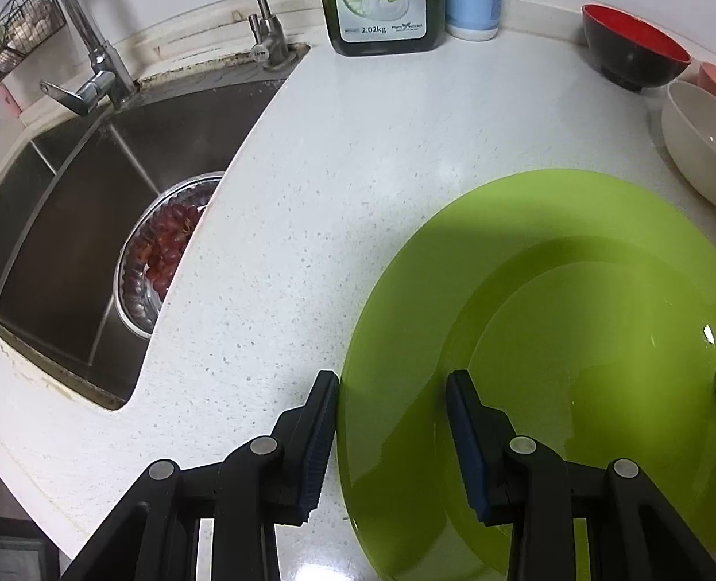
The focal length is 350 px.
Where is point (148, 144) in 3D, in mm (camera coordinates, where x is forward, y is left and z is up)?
(408, 304, 205)

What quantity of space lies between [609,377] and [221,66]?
45.9 centimetres

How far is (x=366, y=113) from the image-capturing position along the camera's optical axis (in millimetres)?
224

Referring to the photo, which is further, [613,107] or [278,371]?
[613,107]

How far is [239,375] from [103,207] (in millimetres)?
438

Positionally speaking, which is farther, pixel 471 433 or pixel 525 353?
pixel 525 353

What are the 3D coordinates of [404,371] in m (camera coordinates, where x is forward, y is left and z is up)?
(0.112, -0.015, -0.026)

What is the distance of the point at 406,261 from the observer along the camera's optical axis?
12.7 centimetres

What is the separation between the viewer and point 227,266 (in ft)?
0.593

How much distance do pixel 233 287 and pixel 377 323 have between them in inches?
3.58

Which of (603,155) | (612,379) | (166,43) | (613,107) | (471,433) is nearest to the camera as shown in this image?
(471,433)

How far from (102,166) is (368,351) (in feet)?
1.649

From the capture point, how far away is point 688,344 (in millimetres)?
105

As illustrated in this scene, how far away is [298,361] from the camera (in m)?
0.152

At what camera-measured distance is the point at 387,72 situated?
249 mm

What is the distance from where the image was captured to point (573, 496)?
0.059 metres

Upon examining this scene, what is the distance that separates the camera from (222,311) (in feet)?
0.553

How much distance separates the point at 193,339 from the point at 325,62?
26.1 centimetres

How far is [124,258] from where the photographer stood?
0.394 m

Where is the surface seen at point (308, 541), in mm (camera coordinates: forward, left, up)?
(115, 23, -101)

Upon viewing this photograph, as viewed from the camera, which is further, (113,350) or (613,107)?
(113,350)

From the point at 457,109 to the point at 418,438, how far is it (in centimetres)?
21.2

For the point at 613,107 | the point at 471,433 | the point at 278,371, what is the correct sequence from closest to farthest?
the point at 471,433, the point at 278,371, the point at 613,107
